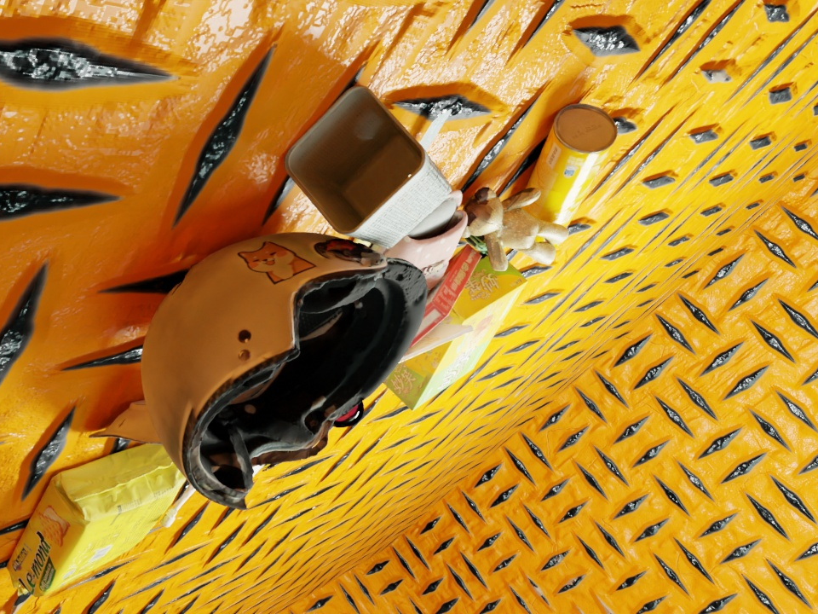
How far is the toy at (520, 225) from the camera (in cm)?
92.0
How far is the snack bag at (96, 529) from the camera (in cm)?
92.6
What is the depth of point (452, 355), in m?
1.097
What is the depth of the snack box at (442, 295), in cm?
95.2
